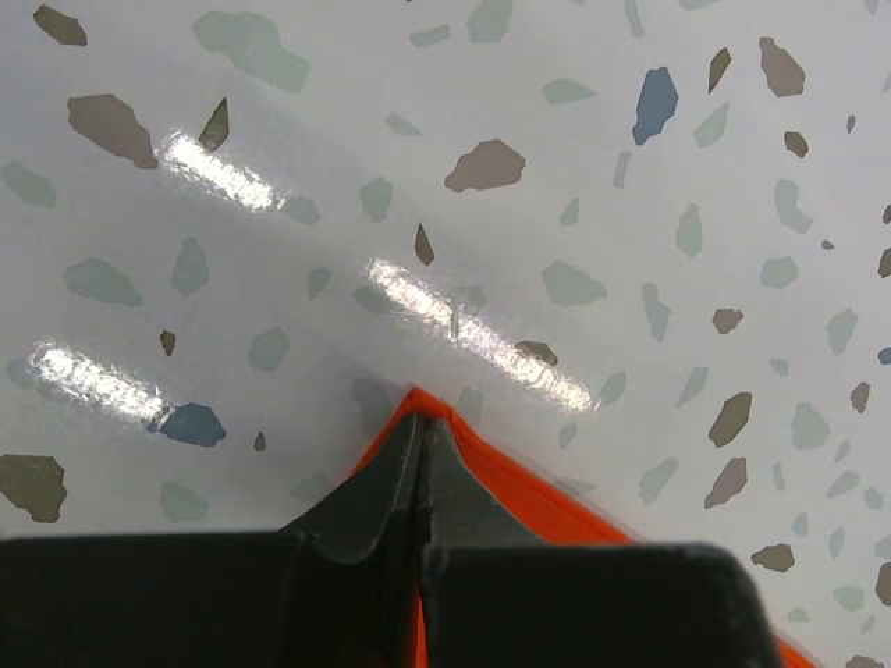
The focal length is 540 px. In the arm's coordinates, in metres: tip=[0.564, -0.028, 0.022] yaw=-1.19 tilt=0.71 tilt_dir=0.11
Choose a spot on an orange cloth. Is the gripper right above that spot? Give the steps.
Orange cloth: at (558, 518)
Spot straight below the gripper: (420, 421)
Offset right in the picture ≈ 0.044 m
Offset up in the picture ≈ -0.035 m
Picture right, in the arm's axes = (cos(yaw), sin(yaw)) = (cos(-1.19), sin(-1.19)) = (0.372, -0.928)
Picture up, in the arm's axes = (-sin(yaw), cos(yaw)) = (0.928, 0.372)
Move = offset right × picture right + offset up × picture up = 0.044 × (0.372, -0.928) + (-0.035) × (0.928, 0.372) = (-0.016, -0.054) m
New position = tip + move = (0.564, -0.028) + (-0.016, -0.054) = (0.548, -0.082) m
Length of the move = √((-0.016)² + (-0.054)²) = 0.056 m
Lined up (within 0.02 m)? 0.056 ≥ 0.02, so no
